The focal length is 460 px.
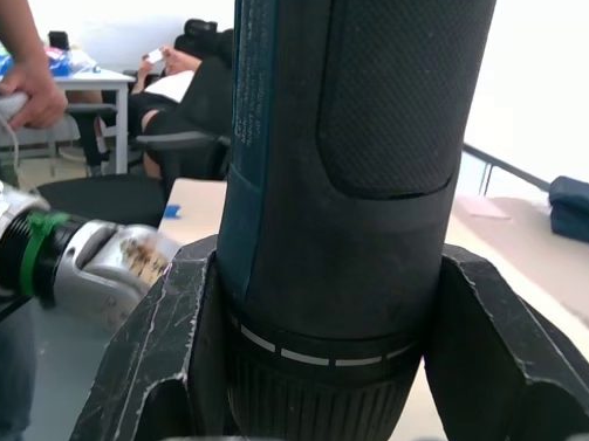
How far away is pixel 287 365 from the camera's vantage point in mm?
76

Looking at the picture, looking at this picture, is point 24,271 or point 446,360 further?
point 24,271

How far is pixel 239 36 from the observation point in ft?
0.219

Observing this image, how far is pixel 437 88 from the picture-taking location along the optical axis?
0.060 m

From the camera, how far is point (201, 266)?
3.12 inches

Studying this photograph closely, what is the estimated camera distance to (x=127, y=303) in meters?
0.252

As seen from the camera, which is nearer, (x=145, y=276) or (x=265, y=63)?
(x=265, y=63)

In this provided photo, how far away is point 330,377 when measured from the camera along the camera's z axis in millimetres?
76

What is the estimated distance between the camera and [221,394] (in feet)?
0.263

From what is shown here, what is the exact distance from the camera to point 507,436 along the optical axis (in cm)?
6.2

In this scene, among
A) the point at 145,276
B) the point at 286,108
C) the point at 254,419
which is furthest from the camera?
the point at 145,276

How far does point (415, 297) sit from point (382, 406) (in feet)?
0.073

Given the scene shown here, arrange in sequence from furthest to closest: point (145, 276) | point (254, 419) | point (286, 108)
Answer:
point (145, 276), point (254, 419), point (286, 108)

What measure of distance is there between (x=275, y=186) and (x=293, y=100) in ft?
0.041

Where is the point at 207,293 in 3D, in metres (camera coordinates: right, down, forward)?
(-0.014, 0.012, 0.074)

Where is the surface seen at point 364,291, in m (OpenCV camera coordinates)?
(0.011, 0.011, 0.070)

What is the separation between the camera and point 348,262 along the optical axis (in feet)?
0.221

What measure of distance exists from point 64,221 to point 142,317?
241mm

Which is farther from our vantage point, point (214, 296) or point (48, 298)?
point (48, 298)

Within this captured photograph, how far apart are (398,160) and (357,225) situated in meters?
0.011

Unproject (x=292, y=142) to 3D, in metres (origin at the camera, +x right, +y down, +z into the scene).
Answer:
(0.000, -0.011, 0.062)

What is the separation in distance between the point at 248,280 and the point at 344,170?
0.080 ft

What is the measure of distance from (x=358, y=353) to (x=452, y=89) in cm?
4.3
